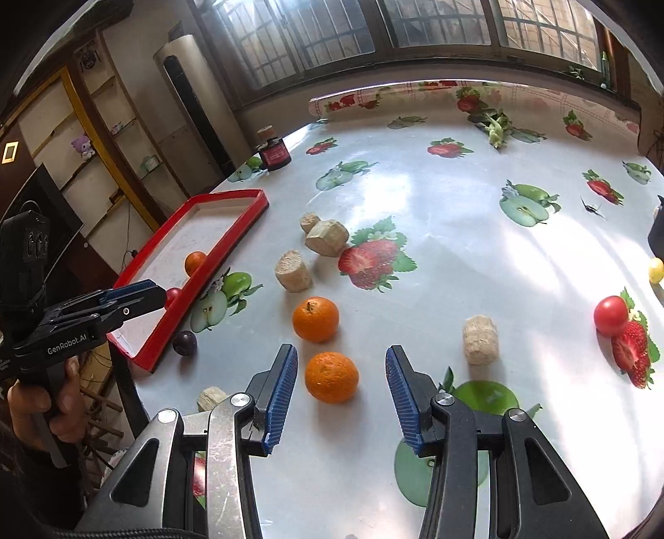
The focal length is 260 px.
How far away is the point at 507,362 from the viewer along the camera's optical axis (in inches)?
5.57

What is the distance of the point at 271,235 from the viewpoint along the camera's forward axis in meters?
0.320

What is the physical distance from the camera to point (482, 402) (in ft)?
0.434

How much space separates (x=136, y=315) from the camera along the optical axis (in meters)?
0.146

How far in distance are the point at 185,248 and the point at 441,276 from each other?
379mm

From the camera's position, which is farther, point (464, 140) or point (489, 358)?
point (464, 140)

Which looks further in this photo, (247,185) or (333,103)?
(333,103)

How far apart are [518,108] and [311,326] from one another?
0.626m

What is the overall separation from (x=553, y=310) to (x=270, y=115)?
84.16 inches

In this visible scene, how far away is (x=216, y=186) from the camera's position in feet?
5.189

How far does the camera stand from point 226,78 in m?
1.459

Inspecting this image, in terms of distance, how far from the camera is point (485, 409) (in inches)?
5.08

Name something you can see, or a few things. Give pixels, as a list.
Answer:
- red tomato [610, 315]
- small yellow fruit [656, 270]

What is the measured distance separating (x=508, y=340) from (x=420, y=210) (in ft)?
0.554

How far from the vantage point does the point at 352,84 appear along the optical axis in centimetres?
117.3

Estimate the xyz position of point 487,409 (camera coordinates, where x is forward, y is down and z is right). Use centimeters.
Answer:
(12.8, 7.9, 9.5)

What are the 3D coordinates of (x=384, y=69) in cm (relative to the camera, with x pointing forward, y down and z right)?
(100.4, -118.0, 25.0)

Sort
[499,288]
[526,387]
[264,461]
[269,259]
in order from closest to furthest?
1. [526,387]
2. [264,461]
3. [499,288]
4. [269,259]
